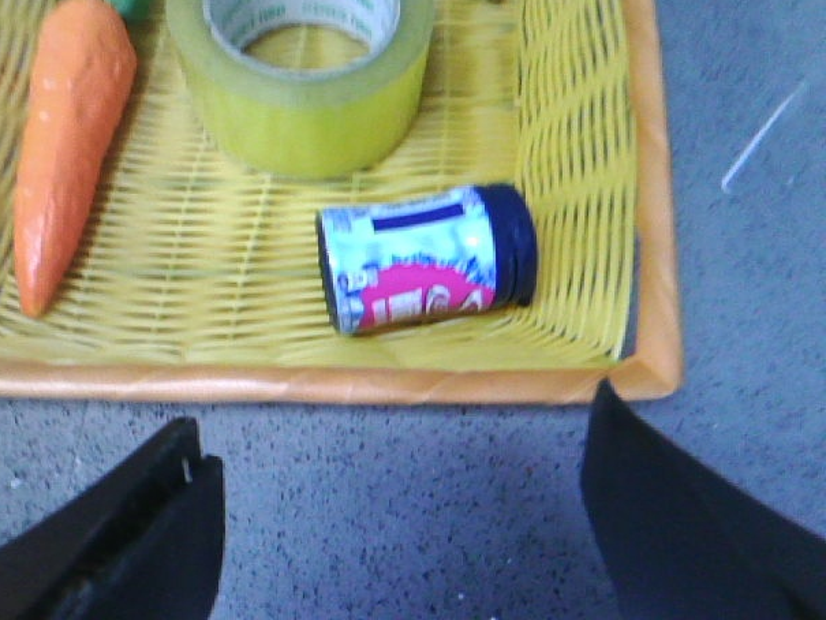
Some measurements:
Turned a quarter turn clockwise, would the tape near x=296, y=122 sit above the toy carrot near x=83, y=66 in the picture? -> no
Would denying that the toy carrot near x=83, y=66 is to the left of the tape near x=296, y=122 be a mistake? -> yes
